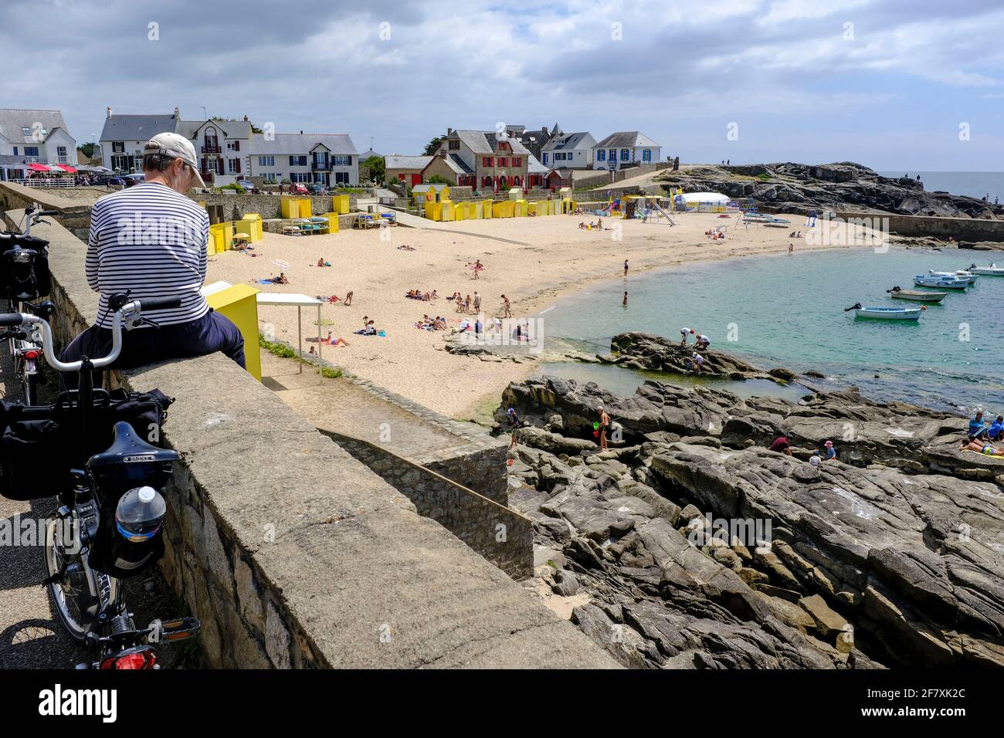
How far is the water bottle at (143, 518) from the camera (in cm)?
262.7
